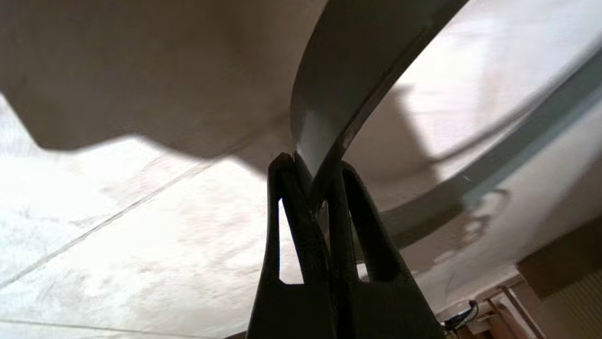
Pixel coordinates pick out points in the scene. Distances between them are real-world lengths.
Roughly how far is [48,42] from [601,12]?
27.2cm

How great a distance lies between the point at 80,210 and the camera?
16.1 cm

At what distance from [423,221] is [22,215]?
328mm

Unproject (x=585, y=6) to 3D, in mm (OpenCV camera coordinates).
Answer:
(151, -87, 205)

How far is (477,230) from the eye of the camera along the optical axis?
1.705 ft

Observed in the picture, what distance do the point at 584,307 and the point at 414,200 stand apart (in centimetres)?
81.5

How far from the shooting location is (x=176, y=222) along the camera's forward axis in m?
0.20

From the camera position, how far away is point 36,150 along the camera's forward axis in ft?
0.42

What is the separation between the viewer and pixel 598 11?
0.708ft

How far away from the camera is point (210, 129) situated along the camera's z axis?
0.511ft

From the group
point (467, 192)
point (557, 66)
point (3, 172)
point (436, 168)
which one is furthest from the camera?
point (467, 192)

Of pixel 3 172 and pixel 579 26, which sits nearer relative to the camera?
pixel 3 172

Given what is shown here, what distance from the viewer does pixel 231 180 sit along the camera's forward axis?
19.1 cm

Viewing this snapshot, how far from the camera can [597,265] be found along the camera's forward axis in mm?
861

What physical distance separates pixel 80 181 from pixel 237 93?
73mm

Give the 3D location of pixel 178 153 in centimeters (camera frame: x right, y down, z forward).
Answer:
(-5.3, -0.7, 15.9)

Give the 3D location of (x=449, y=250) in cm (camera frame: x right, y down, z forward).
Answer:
(21.3, 11.7, 54.1)

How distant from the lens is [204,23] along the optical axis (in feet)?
0.39

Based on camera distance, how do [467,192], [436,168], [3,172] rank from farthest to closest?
1. [467,192]
2. [436,168]
3. [3,172]

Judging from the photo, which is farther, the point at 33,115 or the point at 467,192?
the point at 467,192

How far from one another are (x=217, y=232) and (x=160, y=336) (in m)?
0.18
